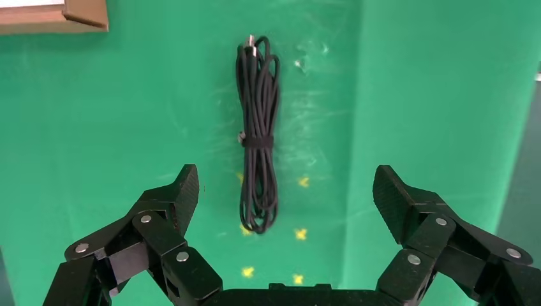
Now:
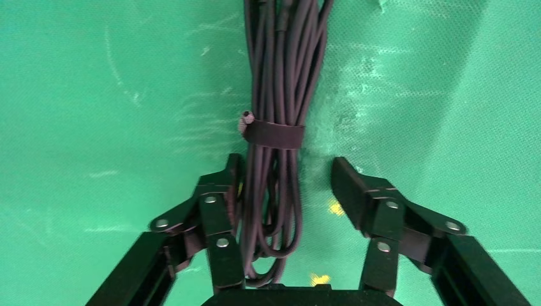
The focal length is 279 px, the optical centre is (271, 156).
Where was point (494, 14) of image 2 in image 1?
[366, 68]
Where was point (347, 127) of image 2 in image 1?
[300, 135]
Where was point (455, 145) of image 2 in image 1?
[365, 139]
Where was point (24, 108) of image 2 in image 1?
[125, 142]
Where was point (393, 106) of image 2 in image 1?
[324, 120]
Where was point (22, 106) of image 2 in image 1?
[124, 141]
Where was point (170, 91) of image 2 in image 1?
[202, 125]
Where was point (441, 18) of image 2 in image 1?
[339, 72]
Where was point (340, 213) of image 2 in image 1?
[306, 185]
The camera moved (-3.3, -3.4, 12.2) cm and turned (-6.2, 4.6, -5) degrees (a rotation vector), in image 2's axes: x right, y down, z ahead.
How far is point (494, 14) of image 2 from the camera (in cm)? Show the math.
Match in image 1: (366, 68)
Lens distortion: small
Without the rotation = (366, 68) rotated by (6.2, -4.6, 5) degrees = (353, 44)
Shift in x = 353 − 494 = -141 px
Pixels from centre = 353 − 271 = 82 px
Depth = (focal length × move right − pixels from centre × move ahead) ÷ shift = (279 × (-3.3) − 82 × 12.2) ÷ (-141) = (-920.7 − 1000.4) ÷ (-141) = -1921.1 ÷ (-141) = 13.6 cm
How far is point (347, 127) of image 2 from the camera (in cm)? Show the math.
Match in image 1: (300, 135)
Lens distortion: small
Without the rotation = (300, 135) rotated by (6.2, -4.6, 5) degrees = (281, 106)
Shift in x = 281 − 347 = -66 px
Pixels from centre = 281 − 271 = 10 px
Depth = (focal length × move right − pixels from centre × move ahead) ÷ shift = (279 × (-3.3) − 10 × 12.2) ÷ (-66) = (-920.7 − 122) ÷ (-66) = -1042.7 ÷ (-66) = 15.8 cm
